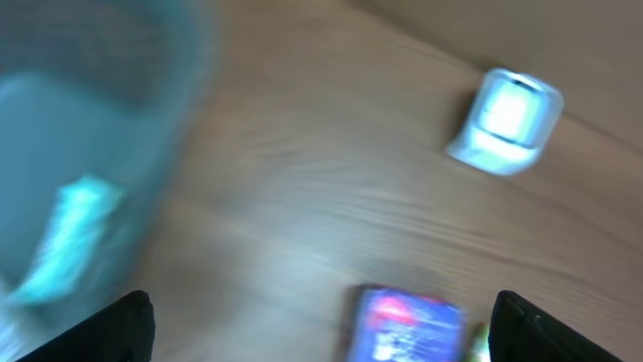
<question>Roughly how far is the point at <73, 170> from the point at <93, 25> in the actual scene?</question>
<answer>about 19.2 cm</answer>
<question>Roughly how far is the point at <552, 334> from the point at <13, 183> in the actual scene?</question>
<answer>about 51.5 cm</answer>
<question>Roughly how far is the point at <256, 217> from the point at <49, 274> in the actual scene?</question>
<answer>about 23.0 cm</answer>
